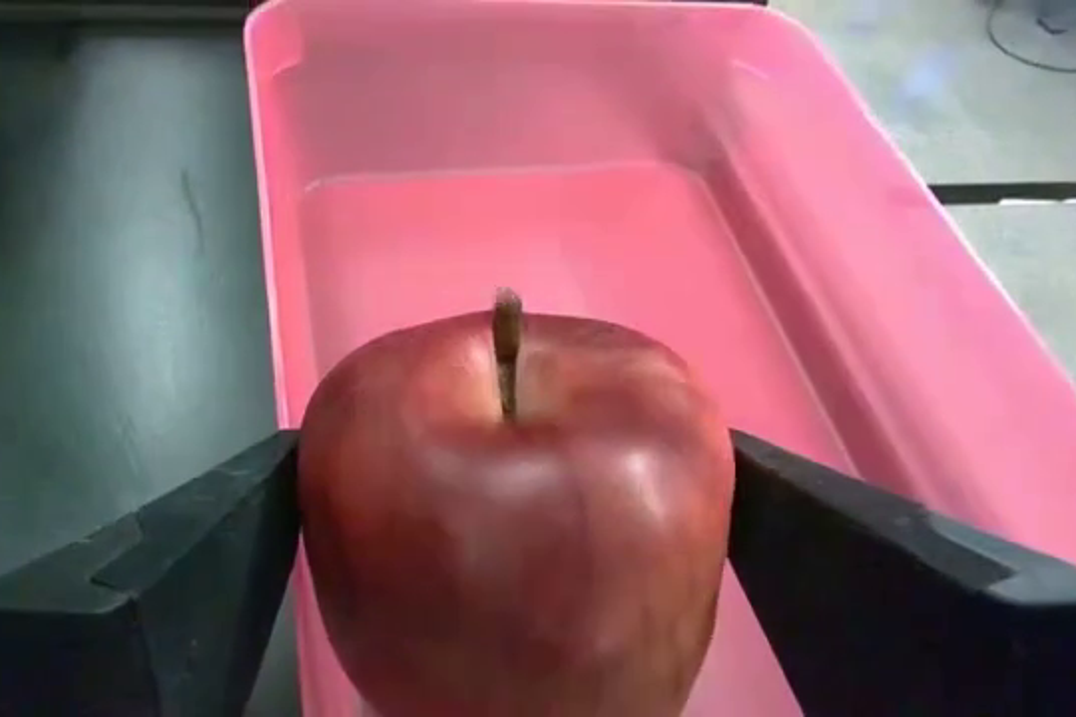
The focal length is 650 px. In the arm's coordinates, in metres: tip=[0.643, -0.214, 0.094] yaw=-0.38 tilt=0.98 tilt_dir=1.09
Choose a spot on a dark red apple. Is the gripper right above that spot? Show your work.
Dark red apple: at (519, 459)
Where the gripper would land: (523, 464)
Offset right in the picture: about -0.008 m
Offset up in the picture: about -0.014 m
Picture right, in the arm's axes = (cos(yaw), sin(yaw)) = (cos(-0.38), sin(-0.38)) = (0.929, -0.371)
Picture up, in the arm's axes = (-sin(yaw), cos(yaw)) = (0.371, 0.929)
Move = offset right * picture right + offset up * picture up = -0.008 * (0.929, -0.371) + (-0.014) * (0.371, 0.929) = (-0.013, -0.010) m
Goal = tip + move = (0.643, -0.214) + (-0.013, -0.010) = (0.630, -0.224) m
Distance to move = sqrt((-0.013)^2 + (-0.010)^2) = 0.016 m
Lined up (within 0.02 m)? 0.016 < 0.02, so yes
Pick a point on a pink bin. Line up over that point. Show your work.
Pink bin: at (620, 158)
Where the gripper would land: (523, 464)
Offset right in the picture: about 0.064 m
Offset up in the picture: about 0.171 m
Picture right, in the arm's axes = (cos(yaw), sin(yaw)) = (cos(-0.38), sin(-0.38)) = (0.929, -0.371)
Picture up, in the arm's axes = (-sin(yaw), cos(yaw)) = (0.371, 0.929)
Move = offset right * picture right + offset up * picture up = 0.064 * (0.929, -0.371) + 0.171 * (0.371, 0.929) = (0.123, 0.135) m
Goal = tip + move = (0.643, -0.214) + (0.123, 0.135) = (0.766, -0.079) m
Distance to move = sqrt(0.123^2 + 0.135^2) = 0.183 m
Lined up before the move (within 0.02 m)? 0.183 >= 0.02, so no
